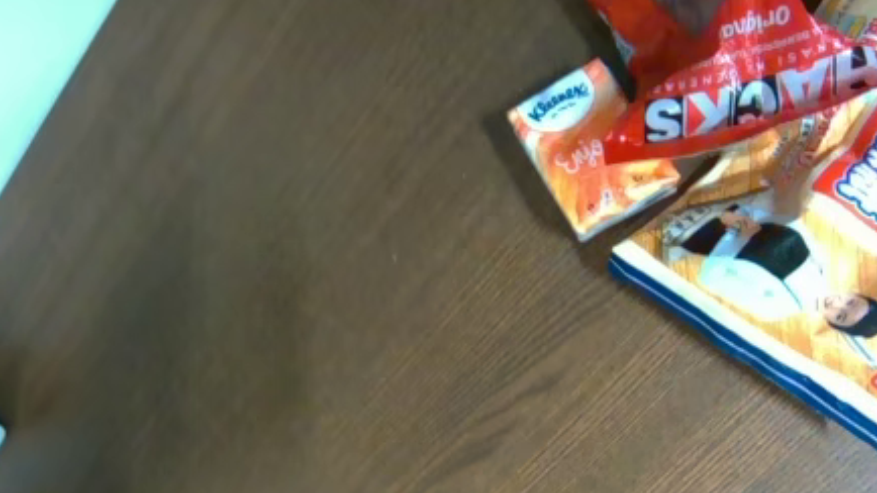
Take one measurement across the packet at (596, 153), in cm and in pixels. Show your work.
True span ≈ 7.4 cm
Endpoints: (554, 83), (631, 210)
Span in pixels = √((631 - 554)² + (210 - 83)²) = 149 px
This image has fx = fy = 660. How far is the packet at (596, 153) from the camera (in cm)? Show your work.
Distance = focal length · true span / span in pixels = 660 · 7.4 / 149 = 32.8 cm
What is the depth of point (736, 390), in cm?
31.2
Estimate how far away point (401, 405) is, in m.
0.38
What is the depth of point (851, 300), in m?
0.26
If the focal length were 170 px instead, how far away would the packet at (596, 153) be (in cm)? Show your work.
Distance = focal length · true span / span in pixels = 170 · 7.4 / 149 = 8.4 cm
